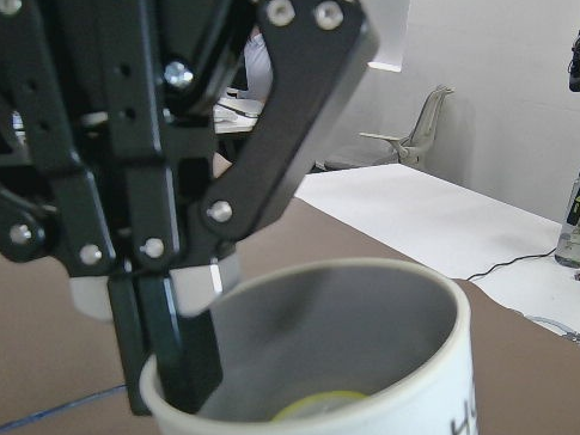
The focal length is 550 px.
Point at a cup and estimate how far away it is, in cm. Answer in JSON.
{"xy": [335, 433], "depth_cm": 12.0}
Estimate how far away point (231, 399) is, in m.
0.196
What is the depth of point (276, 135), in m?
0.129
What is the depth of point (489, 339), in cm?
68.7
